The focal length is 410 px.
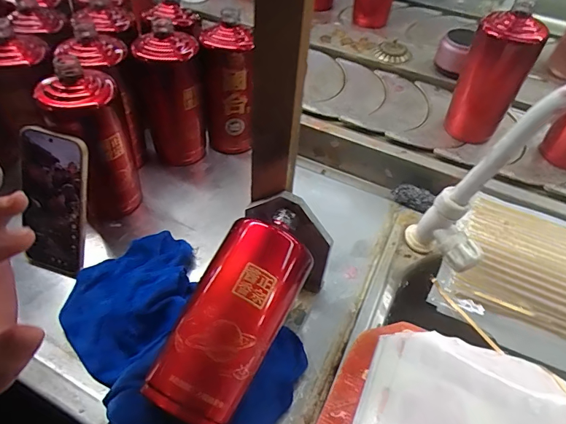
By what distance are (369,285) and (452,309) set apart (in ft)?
0.384

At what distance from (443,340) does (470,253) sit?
103 millimetres

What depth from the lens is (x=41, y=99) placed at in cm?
38.9

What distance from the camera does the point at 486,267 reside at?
51.8cm

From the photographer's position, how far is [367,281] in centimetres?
49.3

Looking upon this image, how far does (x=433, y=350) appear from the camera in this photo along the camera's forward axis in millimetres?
424

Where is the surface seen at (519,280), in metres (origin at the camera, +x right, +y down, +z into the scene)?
(0.302, 0.088, 0.519)

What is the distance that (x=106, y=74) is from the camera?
0.451 m

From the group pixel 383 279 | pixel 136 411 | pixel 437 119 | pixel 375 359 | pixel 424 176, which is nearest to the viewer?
pixel 136 411

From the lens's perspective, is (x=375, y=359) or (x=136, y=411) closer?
(x=136, y=411)

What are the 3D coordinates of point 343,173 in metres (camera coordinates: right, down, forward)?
(0.099, -0.063, 0.660)

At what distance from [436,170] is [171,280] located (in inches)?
15.77

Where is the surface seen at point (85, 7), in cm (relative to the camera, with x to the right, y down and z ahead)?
(-23.7, -24.5, 48.8)

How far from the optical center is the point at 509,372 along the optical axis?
1.372 ft

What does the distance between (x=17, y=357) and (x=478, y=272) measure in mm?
492

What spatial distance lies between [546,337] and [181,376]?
441 mm

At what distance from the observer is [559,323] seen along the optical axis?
0.500 m

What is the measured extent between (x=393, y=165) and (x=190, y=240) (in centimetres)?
31.8

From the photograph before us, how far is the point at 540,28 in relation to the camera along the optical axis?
509mm

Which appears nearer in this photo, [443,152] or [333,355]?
[333,355]

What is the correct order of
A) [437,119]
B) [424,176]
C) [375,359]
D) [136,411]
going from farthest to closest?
[437,119], [424,176], [375,359], [136,411]

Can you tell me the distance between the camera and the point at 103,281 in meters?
0.420

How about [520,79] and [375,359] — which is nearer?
[375,359]
